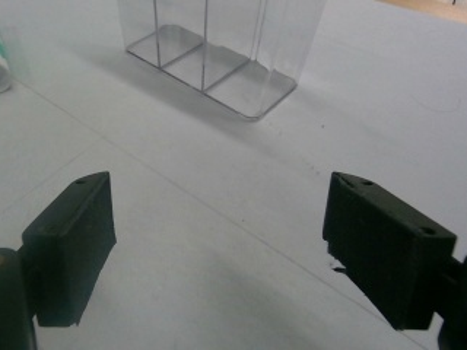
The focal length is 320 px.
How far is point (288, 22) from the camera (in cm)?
16.9
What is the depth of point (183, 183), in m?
0.171
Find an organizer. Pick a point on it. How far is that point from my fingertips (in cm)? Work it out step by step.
Where the fingertips would meet: at (215, 199), depth ≈ 11.2 cm
Organizer: at (231, 45), depth ≈ 17.5 cm
Ahead = object depth - fingertip depth = 17.5 - 11.2 = 6.3 cm
Right of the fingertips ≈ 1.4 cm
Down from the fingertips ≈ -8.0 cm
Total distance = sqrt(ahead^2 + right^2 + down^2) = sqrt(6.3^2 + 1.4^2 + (-8.0)^2) = 10.3 cm
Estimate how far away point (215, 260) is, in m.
0.144
